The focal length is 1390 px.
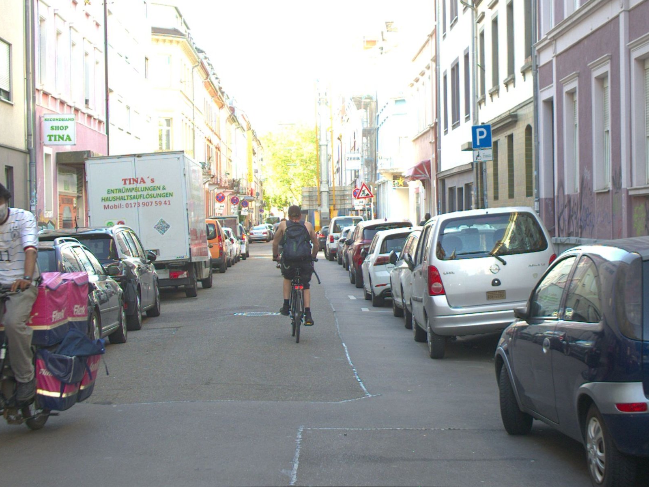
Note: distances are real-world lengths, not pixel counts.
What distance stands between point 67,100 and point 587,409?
31.8m

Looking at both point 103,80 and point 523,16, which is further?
point 103,80

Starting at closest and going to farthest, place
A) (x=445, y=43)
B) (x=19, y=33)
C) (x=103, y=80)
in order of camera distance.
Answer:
(x=19, y=33) → (x=103, y=80) → (x=445, y=43)

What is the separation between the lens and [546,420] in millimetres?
9035

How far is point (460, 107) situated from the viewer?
47856mm

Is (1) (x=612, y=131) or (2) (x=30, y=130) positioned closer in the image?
(1) (x=612, y=131)

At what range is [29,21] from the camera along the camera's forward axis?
109ft

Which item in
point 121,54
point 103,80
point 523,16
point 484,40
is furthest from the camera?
point 121,54

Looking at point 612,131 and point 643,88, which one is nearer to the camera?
point 643,88

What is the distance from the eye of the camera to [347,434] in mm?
10330

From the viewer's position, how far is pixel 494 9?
3960 cm

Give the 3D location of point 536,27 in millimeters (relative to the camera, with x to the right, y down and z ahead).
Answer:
(4907, -4967, 32209)

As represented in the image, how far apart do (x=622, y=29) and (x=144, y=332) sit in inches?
364

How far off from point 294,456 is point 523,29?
2678cm

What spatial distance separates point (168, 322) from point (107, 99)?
2442 cm

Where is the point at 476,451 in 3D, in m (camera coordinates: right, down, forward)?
(1.05, 1.42, 9.57)

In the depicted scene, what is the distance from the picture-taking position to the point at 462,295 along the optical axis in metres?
15.6

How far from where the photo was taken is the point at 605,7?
2361 cm

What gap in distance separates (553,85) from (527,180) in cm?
443

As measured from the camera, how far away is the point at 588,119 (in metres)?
26.8

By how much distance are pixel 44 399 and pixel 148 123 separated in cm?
4776

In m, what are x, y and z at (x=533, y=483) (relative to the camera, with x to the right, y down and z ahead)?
(1.27, 1.44, 8.42)

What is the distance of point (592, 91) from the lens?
2550 cm
